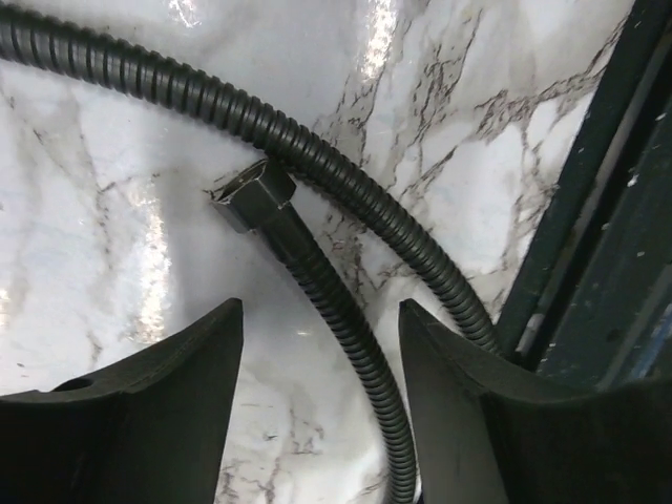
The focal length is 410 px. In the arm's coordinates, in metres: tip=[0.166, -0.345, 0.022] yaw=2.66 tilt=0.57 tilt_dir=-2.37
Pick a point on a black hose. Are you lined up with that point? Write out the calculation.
Black hose: pixel (57, 46)
Where the gripper would land: (321, 308)
Error right in the image ≈ -0.069 m
Error up in the image ≈ 0.084 m
Image right, in the arm's axes = (cos(yaw), sin(yaw)) = (cos(2.66), sin(2.66)) = (-0.886, 0.463)
Image up, in the arm's axes = (-sin(yaw), cos(yaw)) = (-0.463, -0.886)
Move = error right × image right + error up × image up = -0.069 × (-0.886, 0.463) + 0.084 × (-0.463, -0.886) = (0.022, -0.106) m
New position = tip + move = (0.166, -0.345) + (0.022, -0.106) = (0.188, -0.451) m
Length of the move = √(0.022² + (-0.106)²) = 0.108 m
Lined up (within 0.02 m)? 0.108 ≥ 0.02, so no
